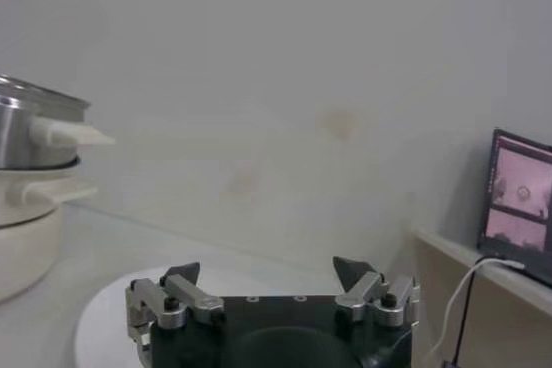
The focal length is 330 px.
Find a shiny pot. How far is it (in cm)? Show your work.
Position in the image: (7, 124)
Endpoints: (17, 168), (23, 82)
Size in the image = sqrt((23 - 17)^2 + (168 - 82)^2) = 86 px
True size: about 7.6 cm
Depth = focal length * true size / size in the image = 330 * 7.6 / 86 = 29.2 cm
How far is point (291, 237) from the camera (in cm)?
71.1
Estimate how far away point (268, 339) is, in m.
0.132
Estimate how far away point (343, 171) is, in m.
0.693
